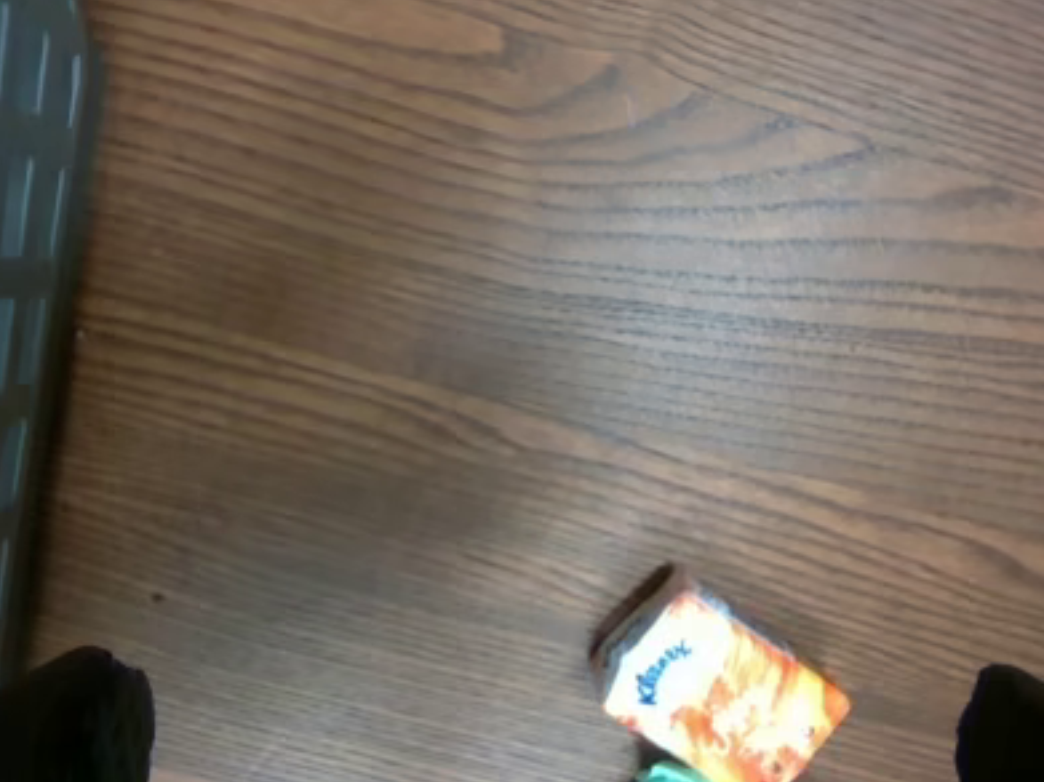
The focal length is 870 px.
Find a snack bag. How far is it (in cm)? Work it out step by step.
Pixel: (711, 689)
Endpoints: (668, 752), (757, 635)
Span in the image = sqrt((757 - 668)^2 + (752 - 635)^2) = 147 px
Physical span ≈ 5.1 cm
Depth = focal length * physical span / span in the image = 870 * 5.1 / 147 = 30.2 cm
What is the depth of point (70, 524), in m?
0.301
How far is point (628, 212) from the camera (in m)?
0.300
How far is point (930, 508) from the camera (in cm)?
31.9
